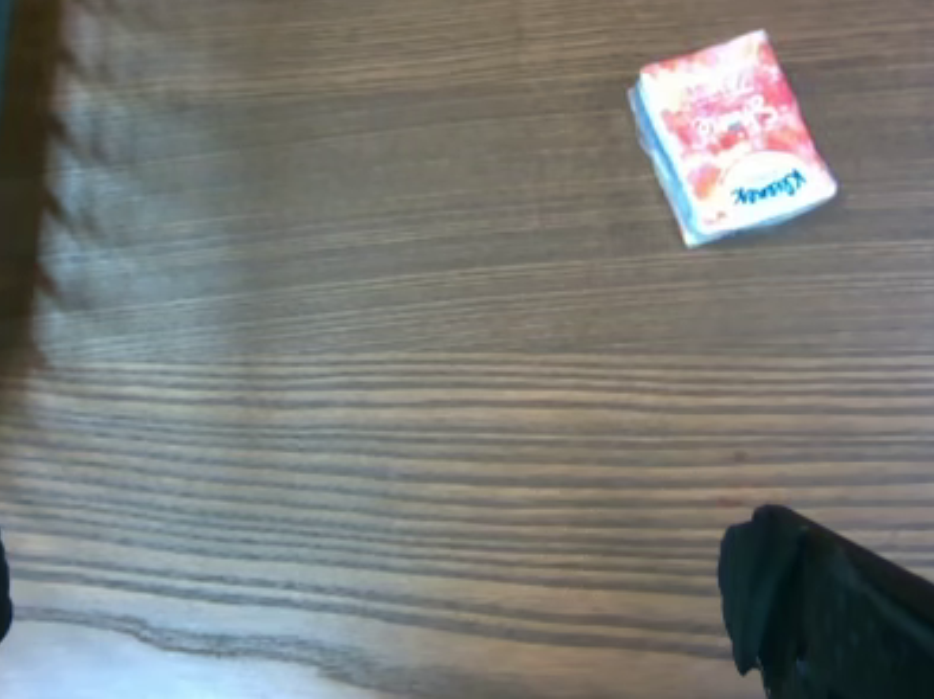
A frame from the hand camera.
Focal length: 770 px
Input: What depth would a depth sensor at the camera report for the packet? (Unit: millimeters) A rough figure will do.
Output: around 300 mm
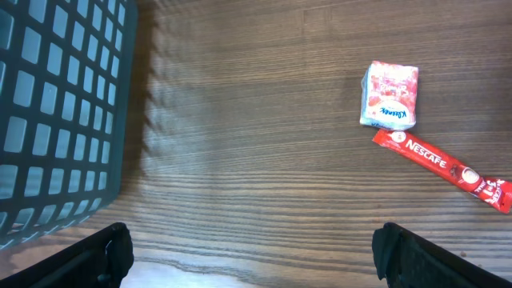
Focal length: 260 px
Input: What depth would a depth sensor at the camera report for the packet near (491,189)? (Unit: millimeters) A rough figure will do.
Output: around 284 mm
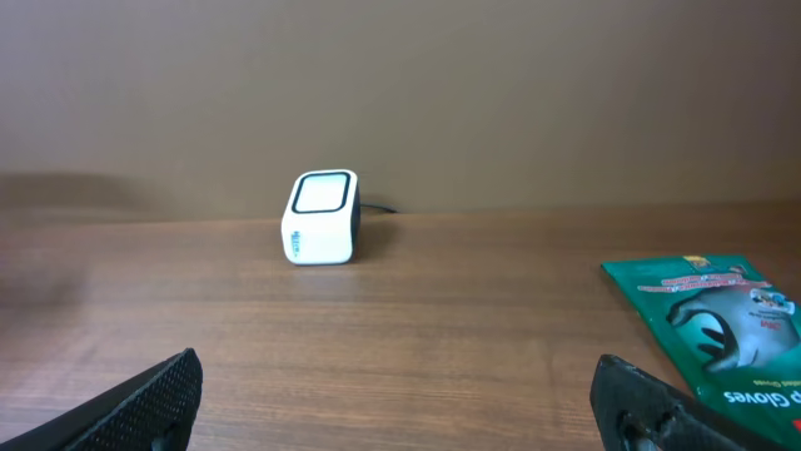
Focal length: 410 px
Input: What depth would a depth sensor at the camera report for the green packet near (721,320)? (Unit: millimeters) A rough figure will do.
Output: around 341 mm
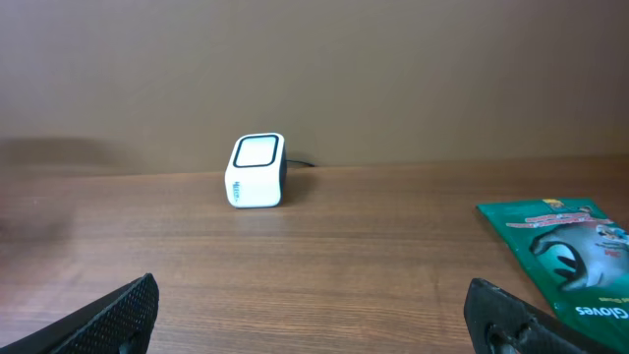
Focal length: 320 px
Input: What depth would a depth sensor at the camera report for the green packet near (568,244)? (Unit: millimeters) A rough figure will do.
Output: around 345 mm
